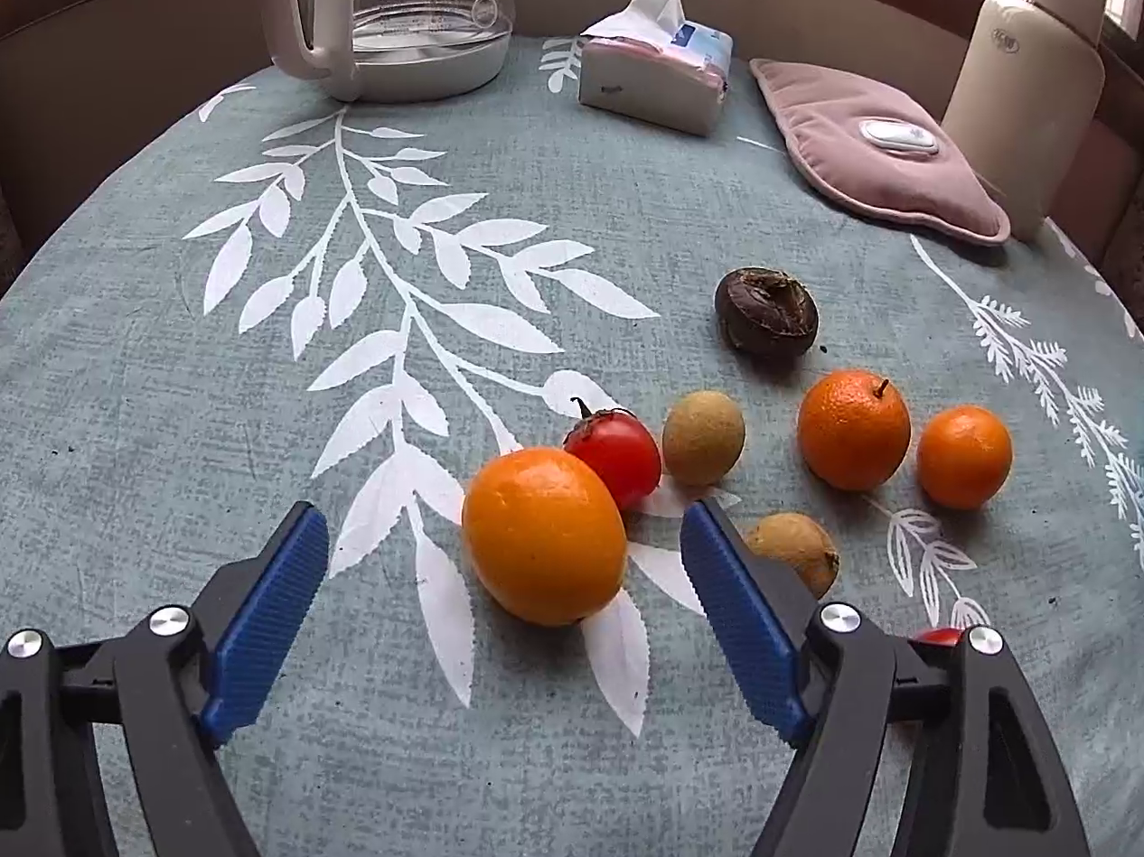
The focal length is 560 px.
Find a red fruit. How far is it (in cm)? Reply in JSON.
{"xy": [612, 441], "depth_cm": 14.5}
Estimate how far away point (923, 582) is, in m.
0.131
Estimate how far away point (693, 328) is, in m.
0.206
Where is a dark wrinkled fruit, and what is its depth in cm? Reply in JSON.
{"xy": [763, 306], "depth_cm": 18.6}
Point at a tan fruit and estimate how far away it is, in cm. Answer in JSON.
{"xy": [792, 538], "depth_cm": 12.3}
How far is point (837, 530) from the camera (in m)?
0.147
